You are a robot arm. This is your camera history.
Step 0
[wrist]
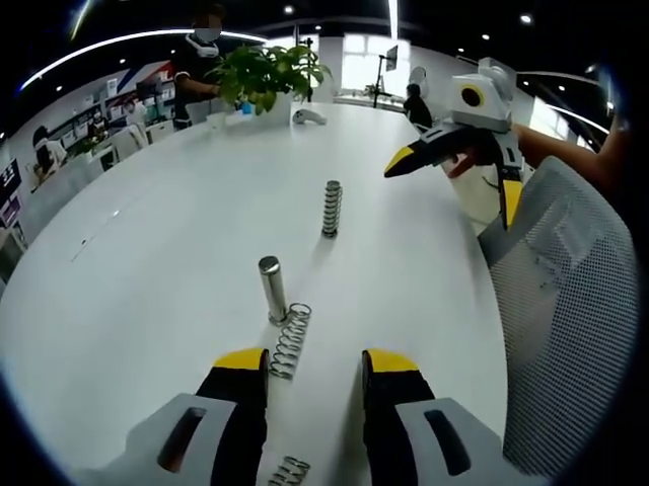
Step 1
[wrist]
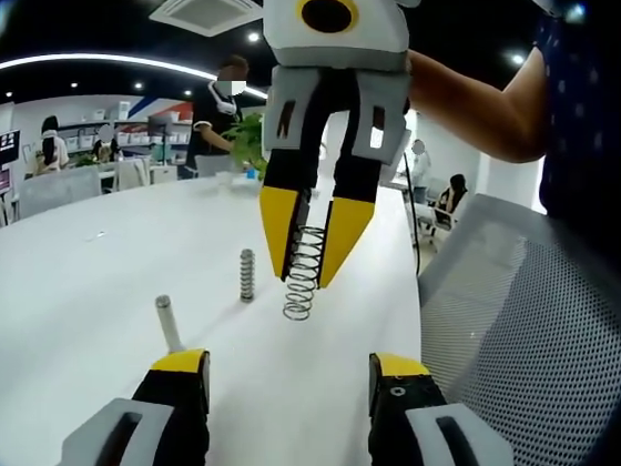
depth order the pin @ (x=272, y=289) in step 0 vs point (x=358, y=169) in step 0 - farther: Point (x=358, y=169) in step 0
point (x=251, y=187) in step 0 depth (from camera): 29.4cm
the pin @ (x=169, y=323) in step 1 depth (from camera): 13.7cm
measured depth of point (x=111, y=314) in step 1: 16.9cm
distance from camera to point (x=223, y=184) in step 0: 30.5cm
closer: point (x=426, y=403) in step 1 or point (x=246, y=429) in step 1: Point (x=426, y=403) in step 1
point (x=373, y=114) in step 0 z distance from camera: 103.6cm
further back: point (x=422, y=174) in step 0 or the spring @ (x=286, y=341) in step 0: Point (x=422, y=174) in step 0
